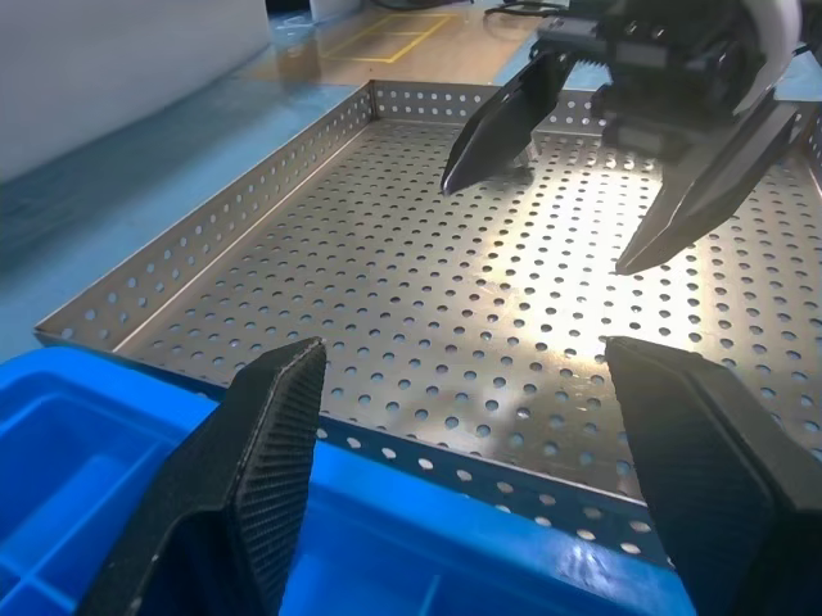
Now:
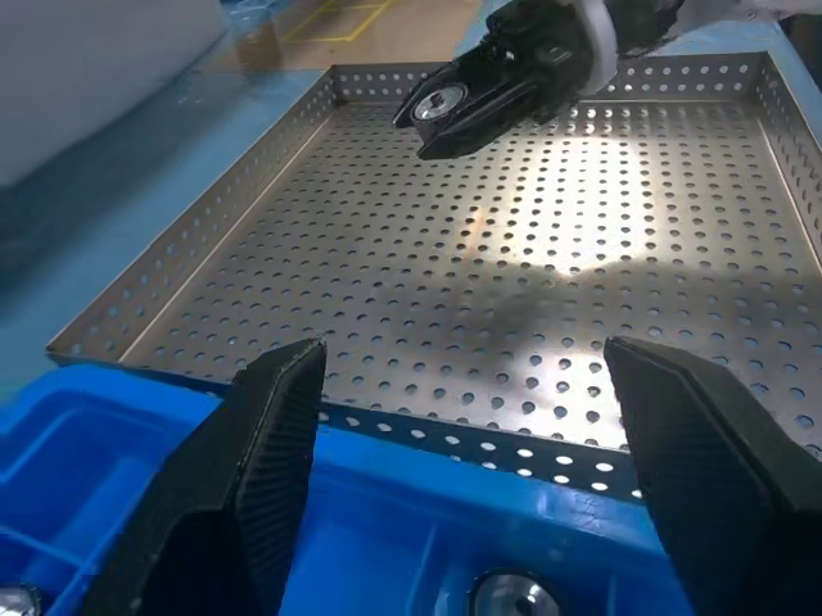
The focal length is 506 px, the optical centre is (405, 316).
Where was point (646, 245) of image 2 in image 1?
[687, 286]
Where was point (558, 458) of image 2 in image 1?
[584, 510]
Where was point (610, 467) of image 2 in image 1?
[646, 527]
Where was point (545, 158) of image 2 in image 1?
[581, 188]
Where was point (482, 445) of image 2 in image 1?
[497, 485]
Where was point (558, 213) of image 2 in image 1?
[592, 244]
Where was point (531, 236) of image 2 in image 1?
[562, 265]
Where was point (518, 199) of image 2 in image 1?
[551, 227]
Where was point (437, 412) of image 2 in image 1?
[448, 443]
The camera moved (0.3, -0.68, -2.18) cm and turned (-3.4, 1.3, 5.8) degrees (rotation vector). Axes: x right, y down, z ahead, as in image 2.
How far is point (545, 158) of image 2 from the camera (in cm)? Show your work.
Same point in image 1: (581, 188)
Lens distortion: small
With the camera's turn undone = (581, 188) rotated by (3.4, -1.3, -5.8) degrees = (556, 140)
Shift in y = 140 - 158 = -18 px
Pixels from centre = 140 - 316 = -176 px
Depth = (focal length * move down - pixels from centre * move ahead) / shift = (506 * (-0.68) - (-176) * (-2.18)) / (-18) = (-344.08 - 383.68) / (-18) = -727.76 / (-18) = 40.4 cm
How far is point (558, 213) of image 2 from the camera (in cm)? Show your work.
Same point in image 1: (592, 244)
Lens distortion: small
With the camera's turn undone = (592, 244) rotated by (3.4, -1.3, -5.8) degrees = (571, 196)
Shift in y = 196 - 213 = -17 px
Pixels from centre = 196 - 316 = -120 px
Depth = (focal length * move down - pixels from centre * move ahead) / shift = (506 * (-0.68) - (-120) * (-2.18)) / (-17) = (-344.08 - 261.6) / (-17) = -605.68 / (-17) = 35.6 cm
